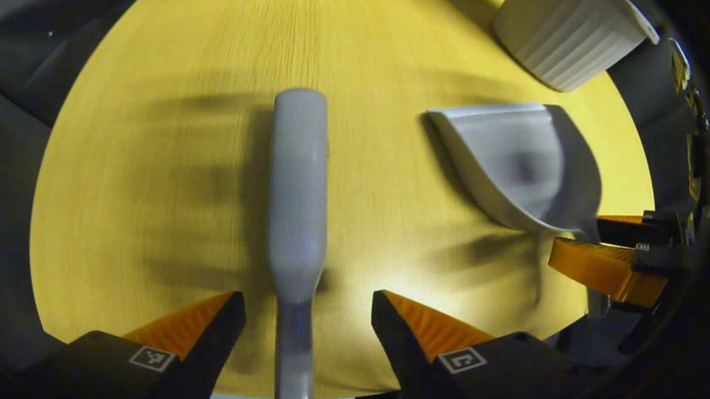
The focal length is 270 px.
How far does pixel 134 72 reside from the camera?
0.173 m

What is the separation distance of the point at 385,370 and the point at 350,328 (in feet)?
0.179

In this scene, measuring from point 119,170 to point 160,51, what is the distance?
0.503 feet

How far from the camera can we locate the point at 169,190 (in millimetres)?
163

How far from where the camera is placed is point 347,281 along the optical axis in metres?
0.180

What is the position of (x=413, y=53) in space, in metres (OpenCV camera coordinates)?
(0.068, -0.171, 0.242)

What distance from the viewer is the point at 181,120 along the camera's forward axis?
0.175m

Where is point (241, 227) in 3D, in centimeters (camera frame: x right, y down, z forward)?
(-7.6, 2.3, 16.9)

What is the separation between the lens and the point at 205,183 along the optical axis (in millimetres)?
169

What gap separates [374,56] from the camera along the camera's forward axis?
23.1 centimetres

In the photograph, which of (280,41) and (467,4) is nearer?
(280,41)

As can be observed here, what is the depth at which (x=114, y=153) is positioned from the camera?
0.157m

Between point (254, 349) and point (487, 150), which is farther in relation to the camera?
point (487, 150)

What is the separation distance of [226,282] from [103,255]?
112 mm

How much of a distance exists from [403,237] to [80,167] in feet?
0.951

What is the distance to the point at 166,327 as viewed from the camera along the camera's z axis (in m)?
0.082

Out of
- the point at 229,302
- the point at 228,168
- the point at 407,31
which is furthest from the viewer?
the point at 407,31

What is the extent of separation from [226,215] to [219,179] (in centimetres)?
2.9

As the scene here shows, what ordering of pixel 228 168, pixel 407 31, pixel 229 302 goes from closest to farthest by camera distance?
pixel 229 302 → pixel 228 168 → pixel 407 31

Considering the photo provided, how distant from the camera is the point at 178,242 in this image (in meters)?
0.158

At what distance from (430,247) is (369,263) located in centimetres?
4.8

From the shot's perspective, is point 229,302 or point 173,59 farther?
point 173,59

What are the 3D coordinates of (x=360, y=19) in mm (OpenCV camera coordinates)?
(15, -225, 238)
